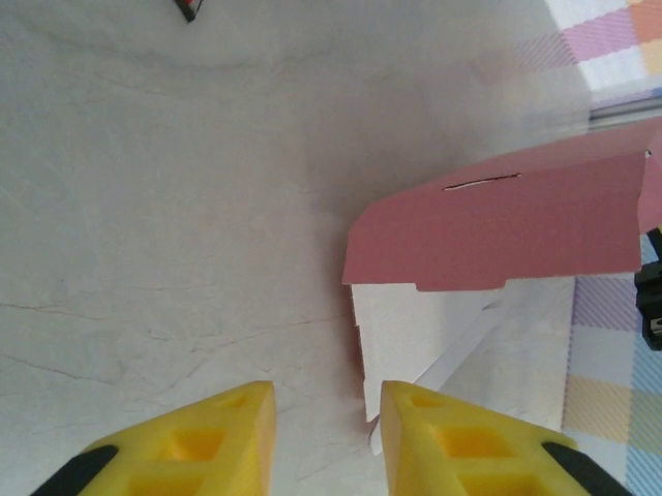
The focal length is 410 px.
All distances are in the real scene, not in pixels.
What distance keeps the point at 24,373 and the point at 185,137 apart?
4.70 inches

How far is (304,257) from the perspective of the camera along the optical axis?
0.25m

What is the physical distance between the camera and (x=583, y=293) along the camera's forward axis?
0.72 metres

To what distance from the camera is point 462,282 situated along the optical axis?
0.568ft

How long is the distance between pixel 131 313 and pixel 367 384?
177 millimetres

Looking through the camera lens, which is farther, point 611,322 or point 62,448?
point 611,322

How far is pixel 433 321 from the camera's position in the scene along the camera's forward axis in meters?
0.36

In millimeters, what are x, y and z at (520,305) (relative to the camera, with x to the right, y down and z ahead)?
(241, 69, 497)

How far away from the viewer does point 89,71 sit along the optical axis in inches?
6.53

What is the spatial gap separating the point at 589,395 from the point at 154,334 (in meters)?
0.74

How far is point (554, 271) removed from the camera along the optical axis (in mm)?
147

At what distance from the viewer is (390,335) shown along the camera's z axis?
312 millimetres

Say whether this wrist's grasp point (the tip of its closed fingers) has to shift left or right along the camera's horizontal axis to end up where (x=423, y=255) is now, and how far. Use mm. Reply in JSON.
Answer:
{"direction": "right", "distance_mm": 46}

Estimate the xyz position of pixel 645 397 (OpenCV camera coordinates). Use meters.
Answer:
(0.498, 0.230, 0.625)

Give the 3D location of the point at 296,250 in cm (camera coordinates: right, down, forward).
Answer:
(-1.7, 0.1, 24.6)

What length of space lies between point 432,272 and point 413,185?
15.8 centimetres

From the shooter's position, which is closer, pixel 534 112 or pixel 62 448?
pixel 62 448

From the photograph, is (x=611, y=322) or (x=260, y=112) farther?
(x=611, y=322)

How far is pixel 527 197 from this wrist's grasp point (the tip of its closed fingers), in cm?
12.2

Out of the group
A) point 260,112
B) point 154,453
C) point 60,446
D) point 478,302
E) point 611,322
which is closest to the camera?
point 154,453

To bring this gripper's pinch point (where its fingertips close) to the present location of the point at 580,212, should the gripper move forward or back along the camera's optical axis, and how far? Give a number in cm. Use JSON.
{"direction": "forward", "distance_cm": 5.2}

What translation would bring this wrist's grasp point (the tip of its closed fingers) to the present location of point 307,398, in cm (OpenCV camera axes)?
(-1.2, 5.9, 16.2)

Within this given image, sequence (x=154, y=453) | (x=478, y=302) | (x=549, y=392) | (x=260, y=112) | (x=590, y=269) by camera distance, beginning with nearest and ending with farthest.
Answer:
(x=154, y=453)
(x=590, y=269)
(x=260, y=112)
(x=478, y=302)
(x=549, y=392)

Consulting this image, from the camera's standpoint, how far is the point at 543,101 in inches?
21.19

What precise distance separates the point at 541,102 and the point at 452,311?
339mm

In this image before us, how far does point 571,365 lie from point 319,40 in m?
0.71

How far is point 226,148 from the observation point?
0.21m
